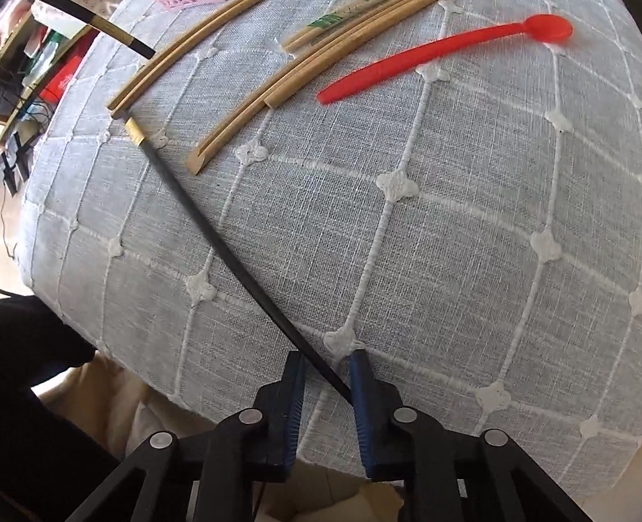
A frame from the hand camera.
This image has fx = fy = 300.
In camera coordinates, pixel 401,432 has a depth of 69 mm.
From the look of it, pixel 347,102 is 134 mm from the camera.
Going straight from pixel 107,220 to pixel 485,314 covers 225 mm.
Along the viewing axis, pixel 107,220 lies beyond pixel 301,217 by 31 mm.
